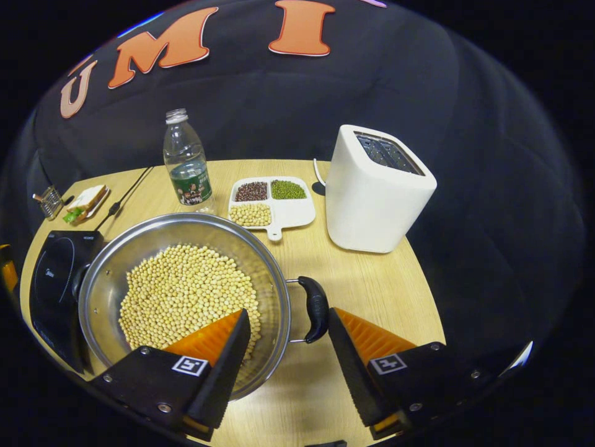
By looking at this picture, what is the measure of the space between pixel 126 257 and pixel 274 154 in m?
0.49

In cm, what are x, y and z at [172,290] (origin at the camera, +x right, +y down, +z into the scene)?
(-16.4, 10.1, 20.9)

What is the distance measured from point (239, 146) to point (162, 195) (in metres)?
0.27

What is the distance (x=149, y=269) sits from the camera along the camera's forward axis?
0.705ft

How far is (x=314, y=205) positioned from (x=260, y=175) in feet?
0.56

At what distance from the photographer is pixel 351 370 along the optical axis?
0.07 meters

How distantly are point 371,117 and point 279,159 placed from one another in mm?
310

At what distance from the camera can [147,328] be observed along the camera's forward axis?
0.512 feet

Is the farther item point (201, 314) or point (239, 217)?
point (239, 217)

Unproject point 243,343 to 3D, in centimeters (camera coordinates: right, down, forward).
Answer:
(-3.7, 9.5, 11.2)

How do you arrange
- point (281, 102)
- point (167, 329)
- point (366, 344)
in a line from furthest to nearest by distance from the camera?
point (281, 102), point (167, 329), point (366, 344)

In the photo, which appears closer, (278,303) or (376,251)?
(278,303)

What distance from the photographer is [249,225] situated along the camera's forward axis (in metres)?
0.30

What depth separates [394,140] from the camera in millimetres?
308

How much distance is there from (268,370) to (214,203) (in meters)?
0.29

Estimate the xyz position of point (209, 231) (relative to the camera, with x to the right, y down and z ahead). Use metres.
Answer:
(-0.114, 0.012, 0.237)

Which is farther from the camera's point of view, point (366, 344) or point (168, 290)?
point (168, 290)

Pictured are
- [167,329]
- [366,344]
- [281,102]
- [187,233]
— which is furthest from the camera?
[281,102]

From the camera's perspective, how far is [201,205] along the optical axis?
0.28m

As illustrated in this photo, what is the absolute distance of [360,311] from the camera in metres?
0.22

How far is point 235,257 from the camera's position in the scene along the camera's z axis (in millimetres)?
243

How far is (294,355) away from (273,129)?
1.847 feet

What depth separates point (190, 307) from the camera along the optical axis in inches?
7.76
